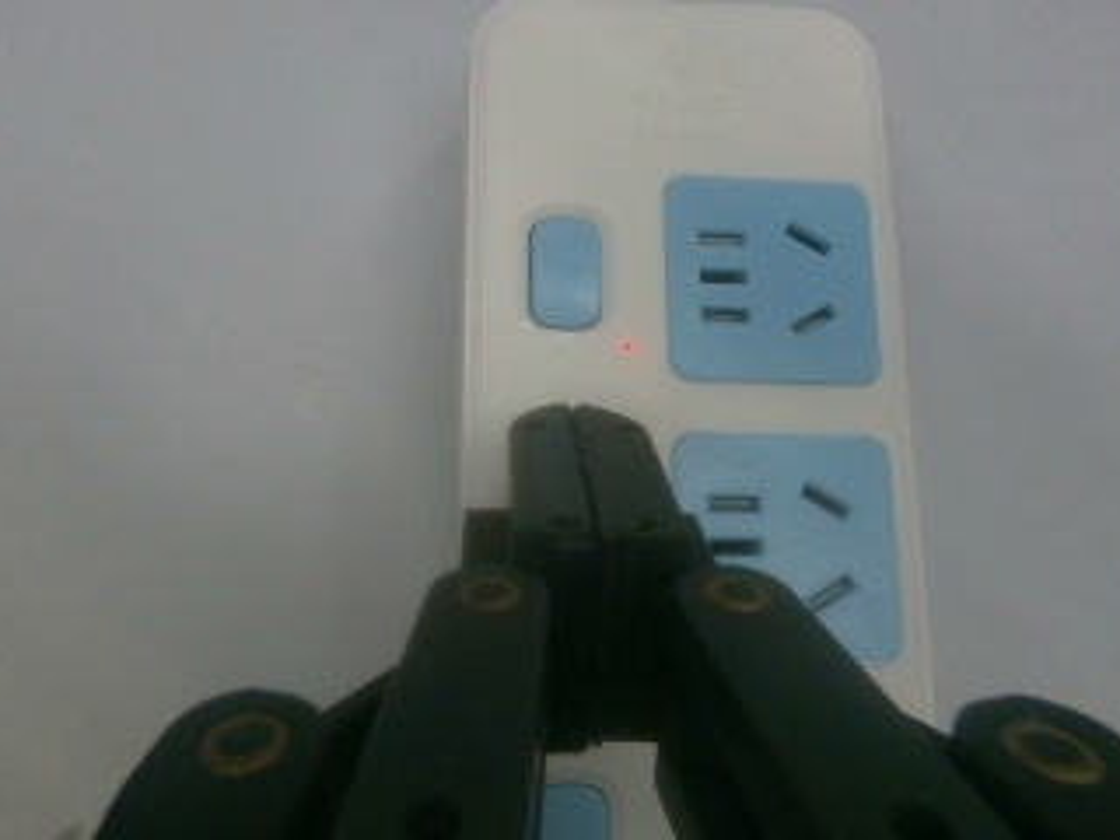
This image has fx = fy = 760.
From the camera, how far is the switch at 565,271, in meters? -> Close to 0.120 m.
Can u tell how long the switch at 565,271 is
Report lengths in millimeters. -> Best guess, 18 mm.
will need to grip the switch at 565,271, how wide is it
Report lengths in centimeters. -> I'd estimate 1.1 cm.
